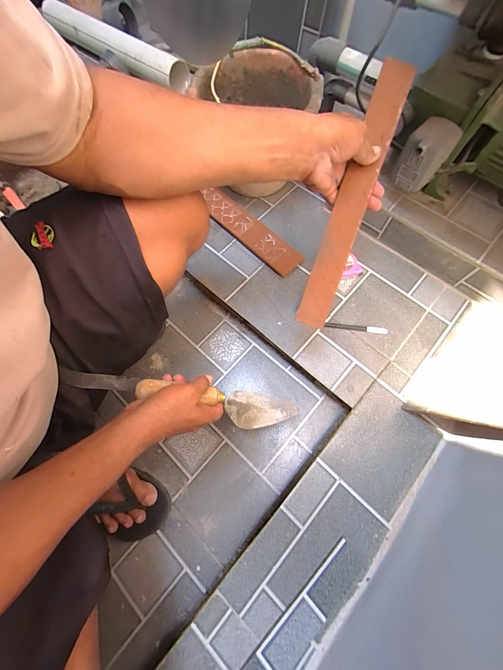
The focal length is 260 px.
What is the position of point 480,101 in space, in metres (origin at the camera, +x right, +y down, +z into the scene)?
(0.382, -0.391, 0.435)

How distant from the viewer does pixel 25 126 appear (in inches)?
7.84

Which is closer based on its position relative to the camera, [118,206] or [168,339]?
[118,206]

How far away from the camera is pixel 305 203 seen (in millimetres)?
695

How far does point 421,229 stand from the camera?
1.815 feet

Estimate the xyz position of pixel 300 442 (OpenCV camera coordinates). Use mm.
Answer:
(102, 225, 542)

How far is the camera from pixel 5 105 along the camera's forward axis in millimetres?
183

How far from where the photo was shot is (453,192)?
589 mm

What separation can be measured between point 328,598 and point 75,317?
21.52 inches

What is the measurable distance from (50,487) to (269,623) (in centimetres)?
39.4

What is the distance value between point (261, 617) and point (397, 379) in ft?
1.503

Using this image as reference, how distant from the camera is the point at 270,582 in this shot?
0.413 meters

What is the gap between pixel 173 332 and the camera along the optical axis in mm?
651

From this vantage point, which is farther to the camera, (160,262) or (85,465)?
(160,262)

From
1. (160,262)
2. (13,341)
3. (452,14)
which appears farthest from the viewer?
(452,14)

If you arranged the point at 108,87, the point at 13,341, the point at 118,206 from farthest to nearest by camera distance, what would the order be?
the point at 118,206
the point at 108,87
the point at 13,341

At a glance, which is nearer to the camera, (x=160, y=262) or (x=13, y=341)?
(x=13, y=341)

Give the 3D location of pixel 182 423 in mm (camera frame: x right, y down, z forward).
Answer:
(-86, 110, 324)

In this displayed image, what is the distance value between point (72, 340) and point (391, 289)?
61.9 centimetres

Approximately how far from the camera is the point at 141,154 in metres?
0.259

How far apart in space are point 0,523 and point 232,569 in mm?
352

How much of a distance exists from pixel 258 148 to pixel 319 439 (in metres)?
0.514

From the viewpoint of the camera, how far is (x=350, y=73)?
0.584m
